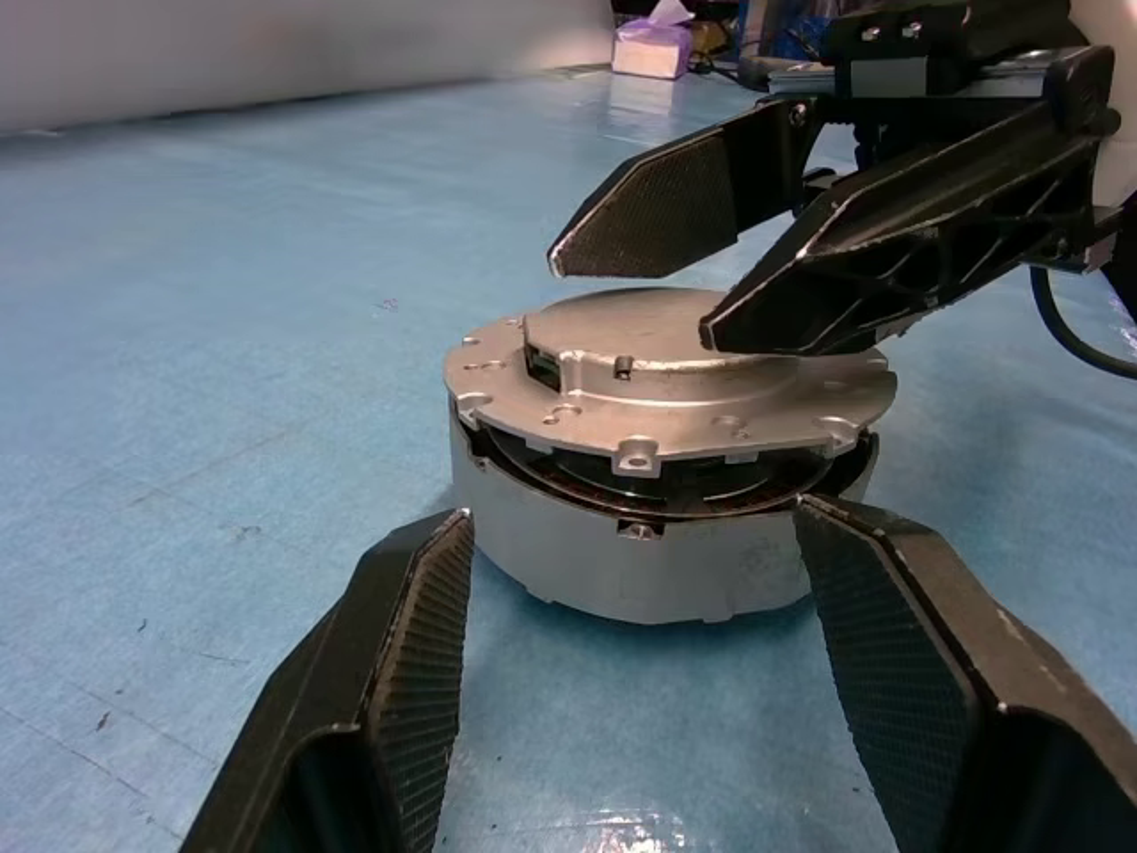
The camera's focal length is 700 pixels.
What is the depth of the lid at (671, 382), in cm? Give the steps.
Real size ≈ 9.2 cm
Edge pixels: (446, 382), (894, 382)
Size in the image = 894 - 446 = 448 px
Distance from the camera = focal length * real size / size in the image = 700 * 9.2 / 448 = 14.4 cm
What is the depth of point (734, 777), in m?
0.12
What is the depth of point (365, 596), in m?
0.08
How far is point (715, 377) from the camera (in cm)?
13.3
